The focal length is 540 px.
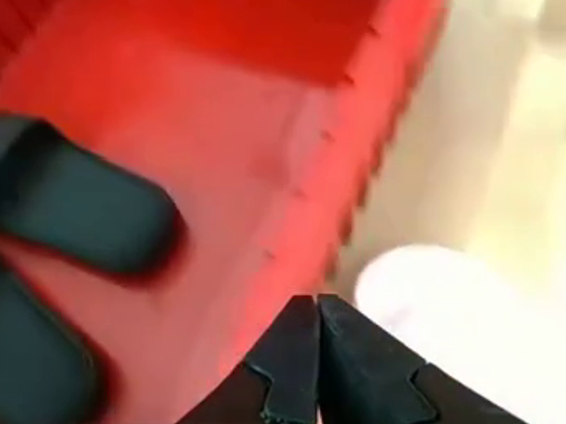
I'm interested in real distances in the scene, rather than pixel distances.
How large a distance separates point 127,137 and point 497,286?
0.340 meters

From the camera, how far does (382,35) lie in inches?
10.61

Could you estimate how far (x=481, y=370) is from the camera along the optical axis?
0.316m

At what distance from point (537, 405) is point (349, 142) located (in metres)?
0.242

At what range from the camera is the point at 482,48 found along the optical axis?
0.501m

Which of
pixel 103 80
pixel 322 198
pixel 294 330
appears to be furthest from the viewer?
pixel 103 80

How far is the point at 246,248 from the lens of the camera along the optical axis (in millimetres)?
431

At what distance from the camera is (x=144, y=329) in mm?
408

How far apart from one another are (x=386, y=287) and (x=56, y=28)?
1.485 ft

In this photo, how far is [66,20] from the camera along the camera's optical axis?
0.578 m

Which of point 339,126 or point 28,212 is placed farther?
point 28,212

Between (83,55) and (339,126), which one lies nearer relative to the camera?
(339,126)

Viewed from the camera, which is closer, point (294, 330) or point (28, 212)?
point (294, 330)

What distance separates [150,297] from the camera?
0.420 metres

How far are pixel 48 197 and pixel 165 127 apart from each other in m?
0.127

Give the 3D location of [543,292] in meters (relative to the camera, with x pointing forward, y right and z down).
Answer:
(0.391, 0.186, 0.058)

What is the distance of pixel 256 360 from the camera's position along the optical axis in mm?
74

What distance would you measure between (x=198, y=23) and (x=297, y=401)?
0.540 meters

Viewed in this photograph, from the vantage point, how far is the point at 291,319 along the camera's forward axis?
9.1 centimetres

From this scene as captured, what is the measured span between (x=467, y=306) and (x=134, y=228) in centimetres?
24.3

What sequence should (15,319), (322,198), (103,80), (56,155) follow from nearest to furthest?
(322,198) < (15,319) < (56,155) < (103,80)

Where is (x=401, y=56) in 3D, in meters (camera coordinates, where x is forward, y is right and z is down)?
(0.255, 0.055, -0.072)

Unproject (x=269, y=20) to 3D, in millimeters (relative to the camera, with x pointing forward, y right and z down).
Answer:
(540, -14, -191)
